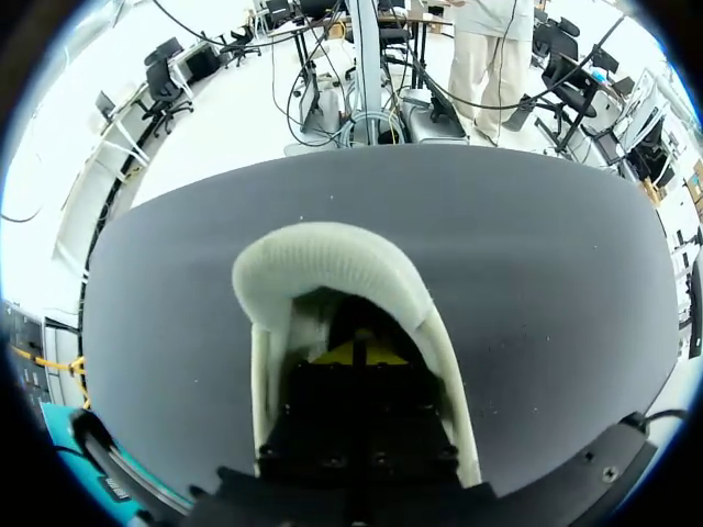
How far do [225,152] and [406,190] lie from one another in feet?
5.733

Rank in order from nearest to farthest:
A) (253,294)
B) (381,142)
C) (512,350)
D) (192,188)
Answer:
(253,294), (512,350), (192,188), (381,142)

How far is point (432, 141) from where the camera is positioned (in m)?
0.793

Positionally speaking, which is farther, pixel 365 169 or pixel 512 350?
pixel 365 169

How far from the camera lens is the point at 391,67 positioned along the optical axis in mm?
1603

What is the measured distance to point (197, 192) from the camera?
217 mm

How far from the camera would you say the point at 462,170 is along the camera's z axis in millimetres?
191

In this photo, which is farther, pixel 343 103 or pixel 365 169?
pixel 343 103

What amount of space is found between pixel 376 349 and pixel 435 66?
2.552 metres

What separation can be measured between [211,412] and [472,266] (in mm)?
245

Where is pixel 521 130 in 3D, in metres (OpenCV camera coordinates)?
(1.225, -0.956, 1.239)

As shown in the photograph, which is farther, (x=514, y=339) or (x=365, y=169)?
(x=365, y=169)

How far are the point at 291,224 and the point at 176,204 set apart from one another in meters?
0.179

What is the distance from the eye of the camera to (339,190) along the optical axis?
19.2 centimetres

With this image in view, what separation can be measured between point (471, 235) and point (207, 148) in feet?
6.782

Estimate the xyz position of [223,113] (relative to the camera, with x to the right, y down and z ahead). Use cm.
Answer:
(-134.0, -140.4, 166.5)

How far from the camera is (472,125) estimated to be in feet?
3.757

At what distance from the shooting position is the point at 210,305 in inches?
6.50

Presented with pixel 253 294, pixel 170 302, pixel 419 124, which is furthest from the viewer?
pixel 419 124

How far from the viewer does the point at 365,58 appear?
1.787 ft

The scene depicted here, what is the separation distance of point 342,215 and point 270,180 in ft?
0.286

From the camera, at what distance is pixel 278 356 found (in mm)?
81

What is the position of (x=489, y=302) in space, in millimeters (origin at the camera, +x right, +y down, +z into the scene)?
(94, 34, 147)
